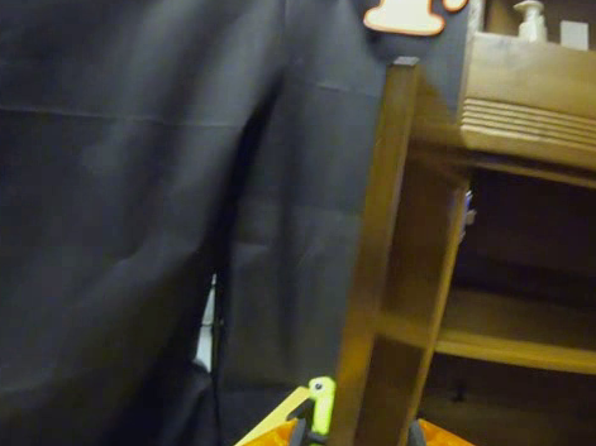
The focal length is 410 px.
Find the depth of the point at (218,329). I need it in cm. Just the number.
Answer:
81.5
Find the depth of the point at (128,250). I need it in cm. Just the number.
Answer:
56.1
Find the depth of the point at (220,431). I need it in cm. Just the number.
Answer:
84.8
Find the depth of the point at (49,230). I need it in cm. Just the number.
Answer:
47.0
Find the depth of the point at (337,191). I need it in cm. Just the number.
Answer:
84.8
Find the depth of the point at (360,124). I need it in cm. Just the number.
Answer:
84.0
